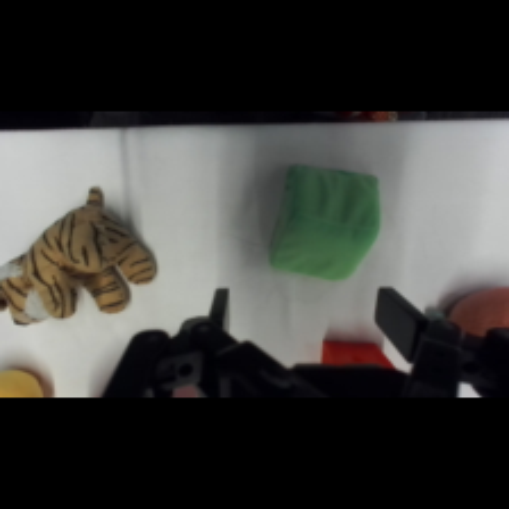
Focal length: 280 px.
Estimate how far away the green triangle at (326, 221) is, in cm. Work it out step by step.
Actual span ~ 9.1 cm
Opposite edges: (316, 275), (337, 172)
Apparent span = sqrt((337 - 316)**2 + (275 - 172)**2) = 105 px
Depth = focal length * actual span / apparent span = 280 * 9.1 / 105 = 24.3 cm
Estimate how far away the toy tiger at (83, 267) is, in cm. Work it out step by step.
Actual span ~ 12.1 cm
Opposite edges: (19, 324), (127, 230)
Apparent span = sqrt((127 - 19)**2 + (324 - 230)**2) = 143 px
Depth = focal length * actual span / apparent span = 280 * 12.1 / 143 = 23.7 cm
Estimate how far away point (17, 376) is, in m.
0.28
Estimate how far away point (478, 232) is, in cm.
25.8
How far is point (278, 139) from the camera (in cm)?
24.8
